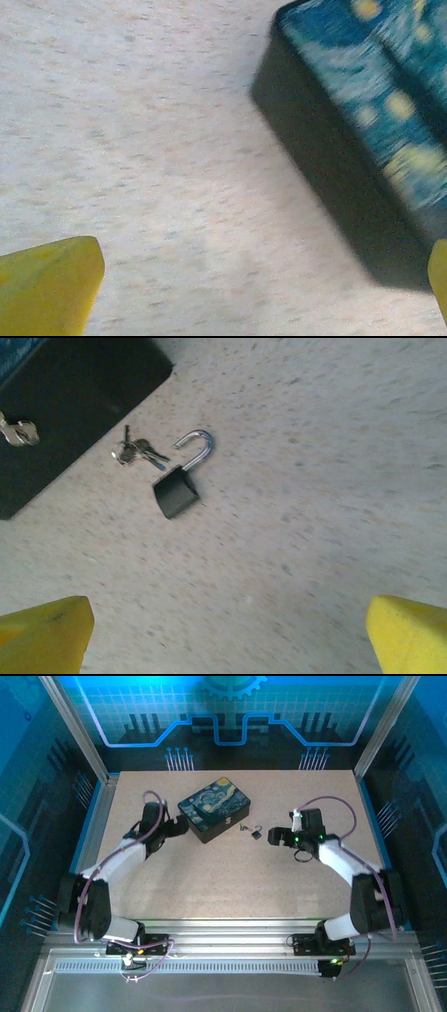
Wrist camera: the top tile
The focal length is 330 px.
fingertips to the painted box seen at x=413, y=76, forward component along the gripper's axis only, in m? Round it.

Around 0.11 m to go.

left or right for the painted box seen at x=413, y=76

From what I can see, right.

